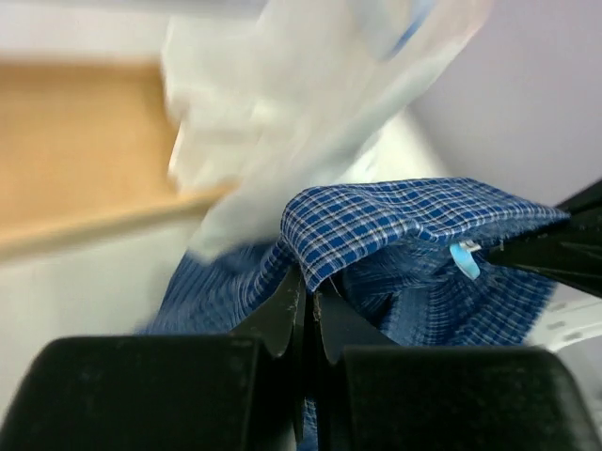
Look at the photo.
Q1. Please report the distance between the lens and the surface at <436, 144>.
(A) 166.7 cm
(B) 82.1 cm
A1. B

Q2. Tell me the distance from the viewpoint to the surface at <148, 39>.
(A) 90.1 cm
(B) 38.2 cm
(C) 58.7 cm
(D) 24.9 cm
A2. C

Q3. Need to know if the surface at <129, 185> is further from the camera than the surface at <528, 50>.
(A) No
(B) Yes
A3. A

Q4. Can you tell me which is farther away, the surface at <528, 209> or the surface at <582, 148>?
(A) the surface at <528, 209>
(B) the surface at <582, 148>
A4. B

